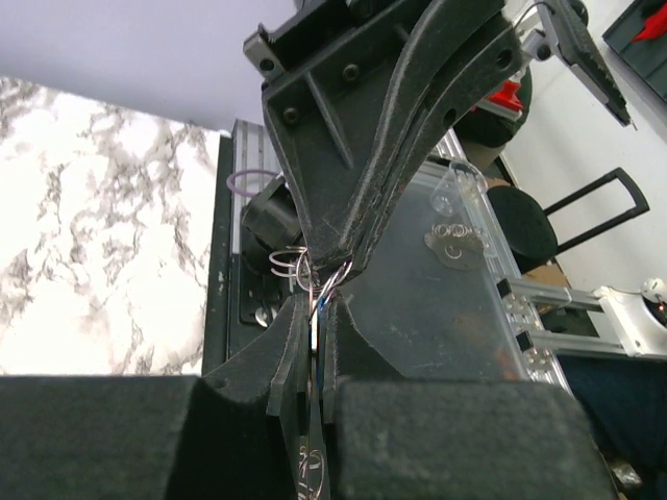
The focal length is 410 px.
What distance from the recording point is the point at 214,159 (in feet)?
2.211

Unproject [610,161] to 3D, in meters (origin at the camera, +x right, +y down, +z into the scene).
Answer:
(1.514, -0.516, 2.240)

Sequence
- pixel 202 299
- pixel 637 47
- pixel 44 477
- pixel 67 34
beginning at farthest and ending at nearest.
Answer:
pixel 637 47 > pixel 67 34 > pixel 202 299 > pixel 44 477

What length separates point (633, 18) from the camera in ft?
7.218

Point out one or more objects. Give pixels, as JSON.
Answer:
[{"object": "ring", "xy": [303, 455]}]

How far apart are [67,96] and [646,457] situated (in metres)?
1.238

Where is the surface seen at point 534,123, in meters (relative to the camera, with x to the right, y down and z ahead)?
(1.333, -0.890, 2.740)

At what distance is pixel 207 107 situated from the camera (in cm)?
71.8

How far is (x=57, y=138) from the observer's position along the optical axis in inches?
22.45

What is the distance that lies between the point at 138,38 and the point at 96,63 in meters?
0.082

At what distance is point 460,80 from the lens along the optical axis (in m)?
0.159

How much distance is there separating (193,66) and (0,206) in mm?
345

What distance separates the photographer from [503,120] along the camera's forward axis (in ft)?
6.737

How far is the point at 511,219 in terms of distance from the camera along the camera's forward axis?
131.0 cm

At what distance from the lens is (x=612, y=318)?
0.835 m

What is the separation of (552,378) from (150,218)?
0.705 m

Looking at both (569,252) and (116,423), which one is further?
(569,252)

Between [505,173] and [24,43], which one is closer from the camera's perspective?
[24,43]
